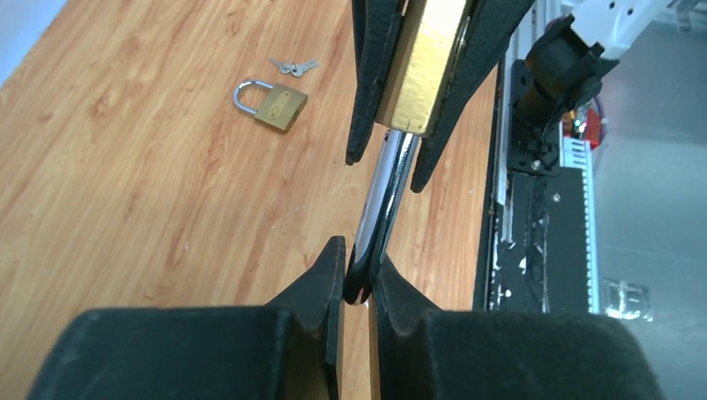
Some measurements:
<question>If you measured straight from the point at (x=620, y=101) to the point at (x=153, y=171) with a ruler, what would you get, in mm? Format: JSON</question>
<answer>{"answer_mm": 688}</answer>
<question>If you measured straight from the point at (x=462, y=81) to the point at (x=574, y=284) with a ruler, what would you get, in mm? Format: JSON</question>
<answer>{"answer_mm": 428}</answer>
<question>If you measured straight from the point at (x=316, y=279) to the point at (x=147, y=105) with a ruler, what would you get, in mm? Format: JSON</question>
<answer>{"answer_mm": 533}</answer>
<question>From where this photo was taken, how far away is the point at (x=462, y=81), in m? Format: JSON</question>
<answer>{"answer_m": 0.100}</answer>
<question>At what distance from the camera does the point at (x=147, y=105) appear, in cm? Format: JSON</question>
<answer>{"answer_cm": 51.2}</answer>
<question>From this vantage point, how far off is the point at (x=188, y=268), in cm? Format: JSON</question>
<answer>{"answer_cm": 42.7}</answer>
